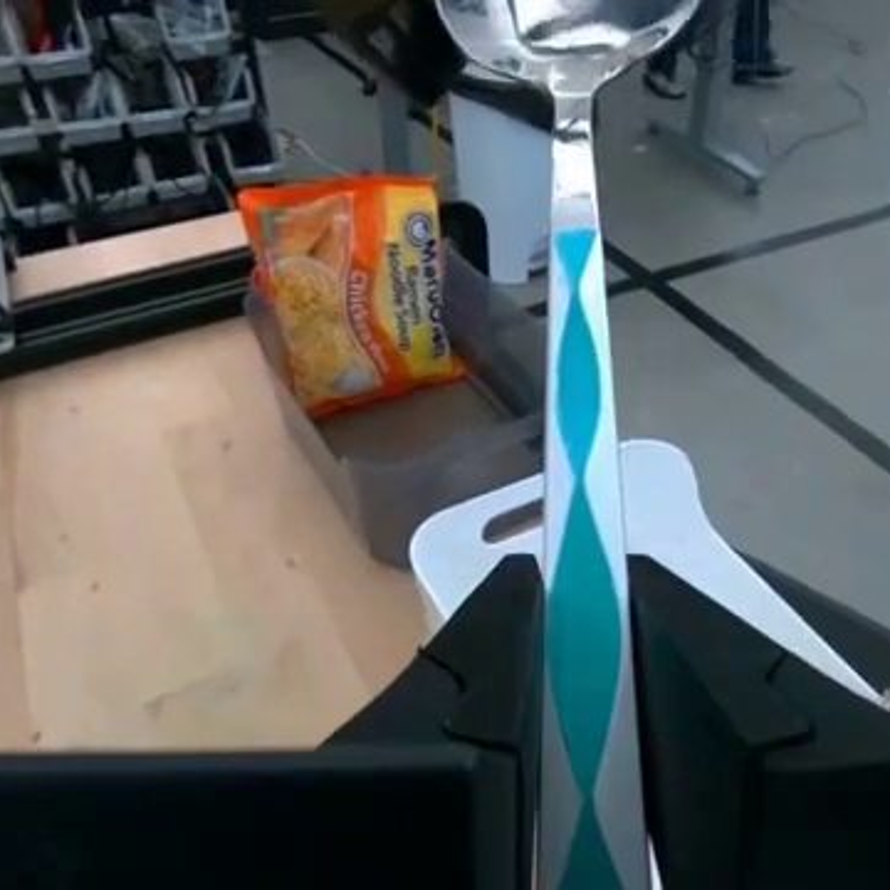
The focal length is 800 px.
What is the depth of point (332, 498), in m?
0.465
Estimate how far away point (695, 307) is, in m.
2.224
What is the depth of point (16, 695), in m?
0.368
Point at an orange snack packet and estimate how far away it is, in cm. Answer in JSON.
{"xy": [347, 238], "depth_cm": 46.4}
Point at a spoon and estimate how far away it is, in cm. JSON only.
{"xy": [559, 45], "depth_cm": 19.5}
